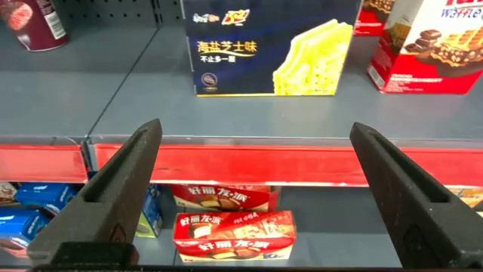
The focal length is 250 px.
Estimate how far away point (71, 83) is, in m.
0.315
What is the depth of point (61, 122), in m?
0.262
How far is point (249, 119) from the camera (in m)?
0.261
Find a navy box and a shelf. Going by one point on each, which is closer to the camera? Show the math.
Navy box: at (269, 49), depth ~ 25.2 cm
Shelf: at (113, 98), depth ~ 29.1 cm
Compare the depths: 25.2 < 29.1
Answer: navy box
